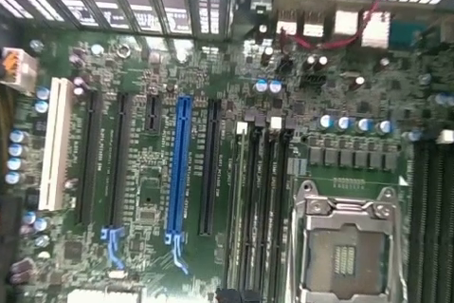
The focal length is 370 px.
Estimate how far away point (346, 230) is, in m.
0.250
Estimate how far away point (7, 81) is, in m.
0.228
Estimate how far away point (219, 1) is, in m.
0.202
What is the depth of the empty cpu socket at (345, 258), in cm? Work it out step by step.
Physical size ≈ 7.7 cm
Edge pixels: (288, 253), (400, 263)
Size in pixels = sqrt((400 - 288)^2 + (263 - 253)^2) = 112 px
Distance = focal length * physical size / size in pixels = 370 * 7.7 / 112 = 25.4 cm
